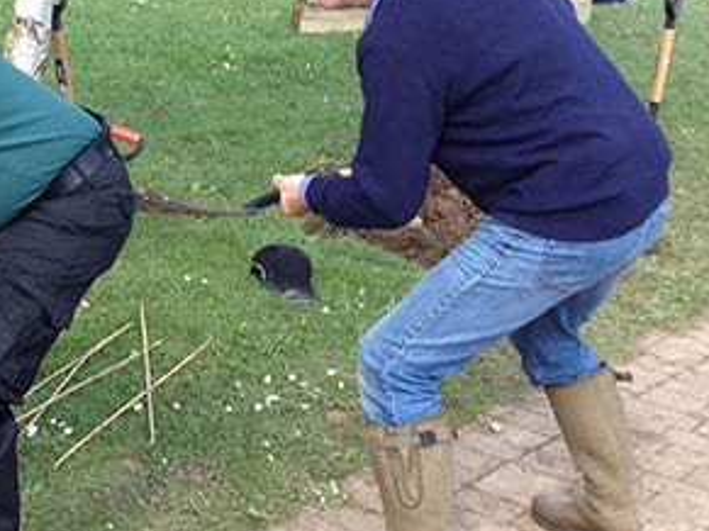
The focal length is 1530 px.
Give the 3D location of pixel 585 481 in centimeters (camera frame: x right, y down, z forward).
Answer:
(66, 62, 445)

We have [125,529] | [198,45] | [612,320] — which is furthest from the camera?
[198,45]

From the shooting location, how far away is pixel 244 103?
9415mm

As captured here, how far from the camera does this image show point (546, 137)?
358cm

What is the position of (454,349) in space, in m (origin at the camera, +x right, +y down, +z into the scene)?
(0.24, 0.21, 3.76)

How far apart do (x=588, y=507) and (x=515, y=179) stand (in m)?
1.26

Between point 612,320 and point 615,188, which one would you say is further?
point 612,320

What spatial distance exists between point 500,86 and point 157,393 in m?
2.10

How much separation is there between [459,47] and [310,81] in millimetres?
6944

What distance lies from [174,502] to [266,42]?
735 centimetres

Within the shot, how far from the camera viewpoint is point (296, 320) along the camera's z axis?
6003 millimetres

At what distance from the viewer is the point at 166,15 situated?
1232cm

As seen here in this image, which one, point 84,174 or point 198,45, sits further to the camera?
point 198,45

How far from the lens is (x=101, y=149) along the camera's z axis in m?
3.50

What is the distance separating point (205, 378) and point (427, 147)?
2.07 m

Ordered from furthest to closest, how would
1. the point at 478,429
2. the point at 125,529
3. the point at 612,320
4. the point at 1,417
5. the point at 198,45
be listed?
1. the point at 198,45
2. the point at 612,320
3. the point at 478,429
4. the point at 125,529
5. the point at 1,417

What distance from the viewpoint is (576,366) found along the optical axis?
430cm

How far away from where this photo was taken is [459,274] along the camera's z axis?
12.1 feet

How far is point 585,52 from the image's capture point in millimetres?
3678

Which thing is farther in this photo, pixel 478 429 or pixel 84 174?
pixel 478 429

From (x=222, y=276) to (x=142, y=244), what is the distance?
18.2 inches

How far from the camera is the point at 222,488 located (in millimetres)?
4601

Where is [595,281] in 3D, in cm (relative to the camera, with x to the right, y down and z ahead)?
(59, 4, 384)
